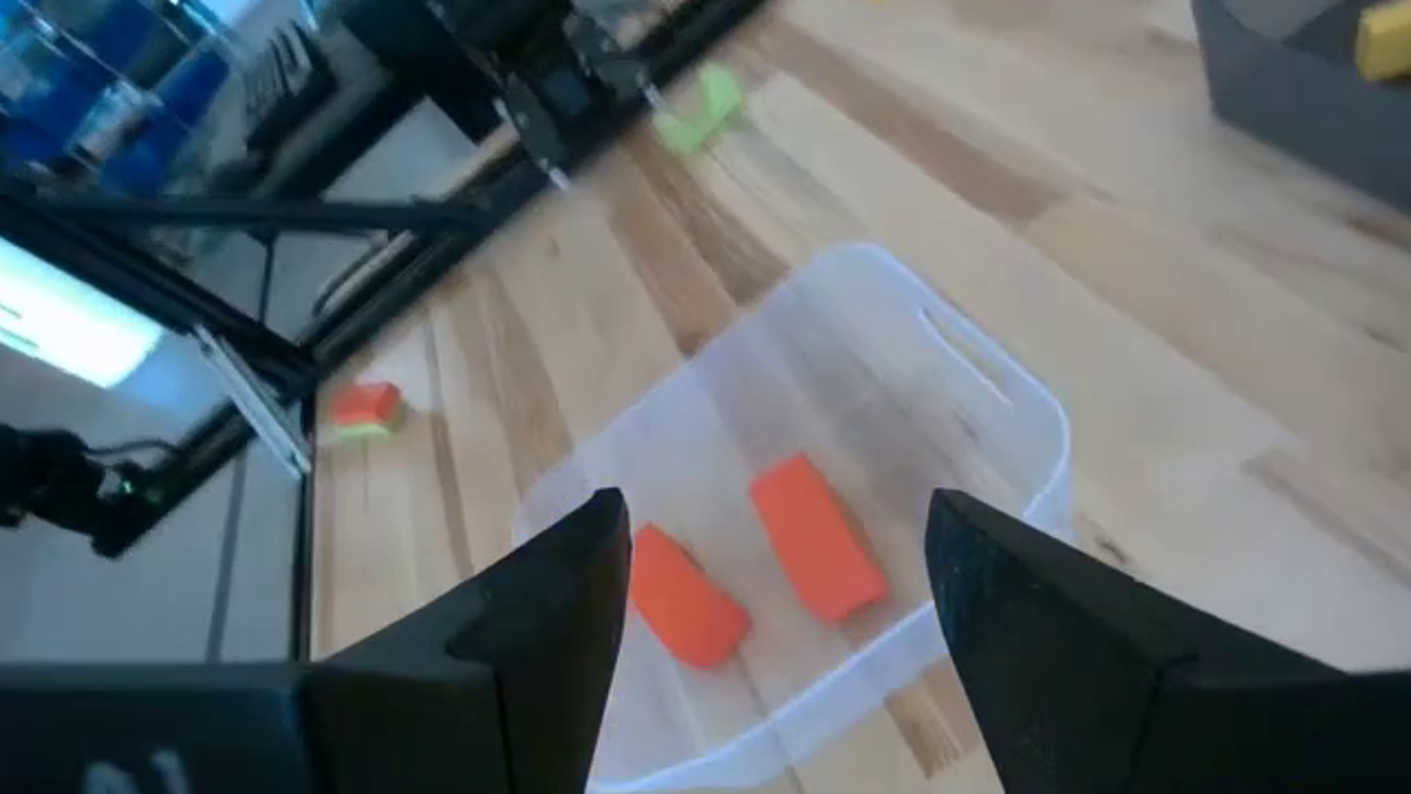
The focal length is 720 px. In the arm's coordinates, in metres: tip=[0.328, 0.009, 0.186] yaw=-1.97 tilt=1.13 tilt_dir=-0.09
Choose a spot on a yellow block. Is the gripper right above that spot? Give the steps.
Yellow block: pixel (1374, 54)
Where the gripper would land: (1058, 766)
Offset right in the image: about 0.194 m
Offset up in the image: about 0.236 m
Image right, in the arm's axes = (cos(yaw), sin(yaw)) = (cos(-1.97), sin(-1.97)) = (-0.389, -0.921)
Image up, in the arm's axes = (-sin(yaw), cos(yaw)) = (0.921, -0.389)
Move = offset right * image right + offset up * image up = 0.194 * (-0.389, -0.921) + 0.236 * (0.921, -0.389) = (0.142, -0.270) m
New position = tip + move = (0.328, 0.009) + (0.142, -0.270) = (0.470, -0.261) m
Distance to move = sqrt(0.142^2 + (-0.270)^2) = 0.305 m
Lined up (within 0.02 m)? 0.305 >= 0.02, so no
